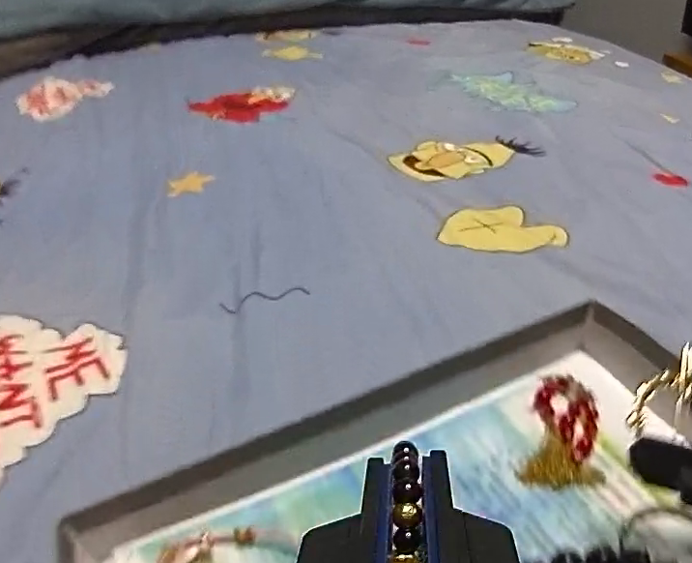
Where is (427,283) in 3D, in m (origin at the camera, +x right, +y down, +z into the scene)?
(0.053, 0.001, 0.387)

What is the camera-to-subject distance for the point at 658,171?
0.542 metres

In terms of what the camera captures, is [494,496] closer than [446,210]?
Yes

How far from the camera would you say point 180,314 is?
14.48 inches

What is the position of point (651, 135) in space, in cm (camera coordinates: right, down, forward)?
(35.6, -17.9, 62.3)

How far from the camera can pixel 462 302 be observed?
0.368 m

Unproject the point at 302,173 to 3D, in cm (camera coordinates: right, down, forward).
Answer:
(-4.0, -9.7, 52.8)

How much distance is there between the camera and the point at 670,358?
0.269 meters

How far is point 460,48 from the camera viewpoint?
913mm

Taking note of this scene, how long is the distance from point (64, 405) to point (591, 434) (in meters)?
0.282

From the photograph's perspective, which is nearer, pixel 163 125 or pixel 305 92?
pixel 163 125

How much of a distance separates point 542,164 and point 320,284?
280mm

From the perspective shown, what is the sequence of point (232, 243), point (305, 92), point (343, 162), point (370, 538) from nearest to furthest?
1. point (370, 538)
2. point (232, 243)
3. point (343, 162)
4. point (305, 92)

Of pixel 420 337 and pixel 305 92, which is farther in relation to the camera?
pixel 305 92

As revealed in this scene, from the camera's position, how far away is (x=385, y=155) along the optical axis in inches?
21.95

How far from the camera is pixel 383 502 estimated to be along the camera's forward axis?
0.100 metres

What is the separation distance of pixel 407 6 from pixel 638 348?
96.4cm

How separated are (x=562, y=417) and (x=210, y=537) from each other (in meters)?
0.180

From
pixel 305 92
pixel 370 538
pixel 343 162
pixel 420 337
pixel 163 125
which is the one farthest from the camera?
pixel 305 92

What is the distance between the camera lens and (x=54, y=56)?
2.934 ft

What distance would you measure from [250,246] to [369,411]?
7.94 inches

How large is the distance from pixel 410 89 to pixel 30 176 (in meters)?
0.463

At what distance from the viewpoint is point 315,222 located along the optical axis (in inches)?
17.86
